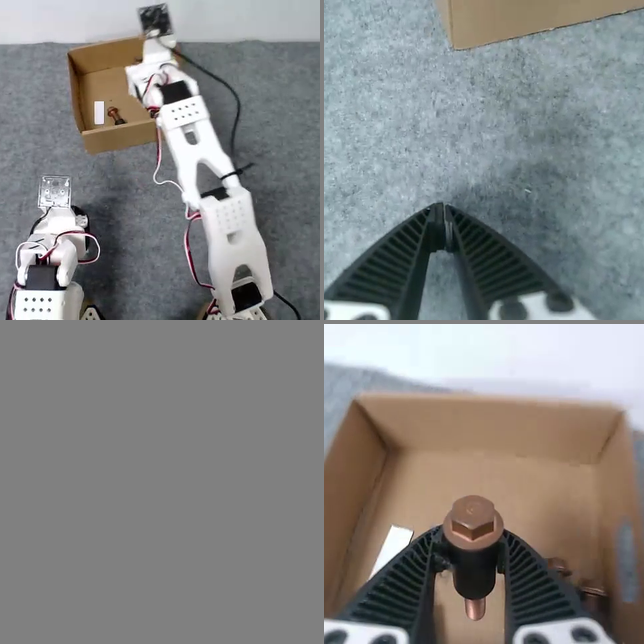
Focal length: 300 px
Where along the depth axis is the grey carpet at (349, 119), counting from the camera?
16.8 centimetres
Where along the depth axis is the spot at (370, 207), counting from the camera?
15.6 centimetres
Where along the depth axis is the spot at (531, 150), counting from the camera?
16.8 centimetres
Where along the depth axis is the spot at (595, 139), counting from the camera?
17.1 centimetres
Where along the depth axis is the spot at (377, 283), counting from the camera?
8.2 centimetres
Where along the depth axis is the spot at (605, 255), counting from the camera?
15.6 centimetres
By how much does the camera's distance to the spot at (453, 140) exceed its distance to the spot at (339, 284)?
8.7 centimetres
